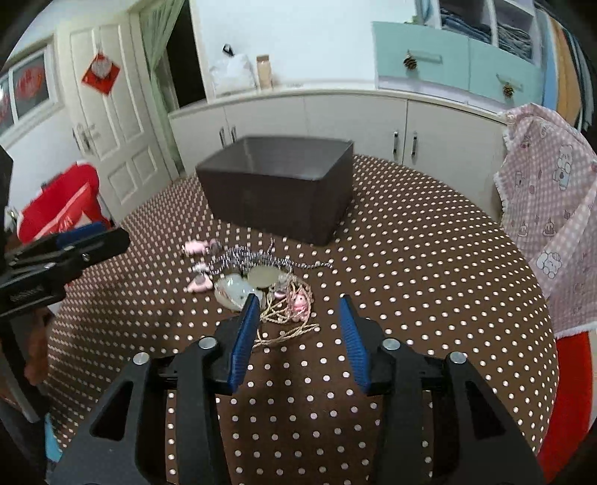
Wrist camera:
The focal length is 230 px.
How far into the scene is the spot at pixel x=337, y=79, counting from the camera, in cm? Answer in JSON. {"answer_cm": 98.2}
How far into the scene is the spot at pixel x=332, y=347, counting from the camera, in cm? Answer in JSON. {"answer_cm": 13.6}
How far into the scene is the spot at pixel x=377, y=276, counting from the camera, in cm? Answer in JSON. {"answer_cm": 17.2}
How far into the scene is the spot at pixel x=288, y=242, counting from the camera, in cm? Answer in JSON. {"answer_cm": 21.2}
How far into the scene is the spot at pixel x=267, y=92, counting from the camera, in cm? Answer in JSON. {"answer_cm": 76.0}
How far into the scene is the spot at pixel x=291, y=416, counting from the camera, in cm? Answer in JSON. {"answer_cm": 10.5}
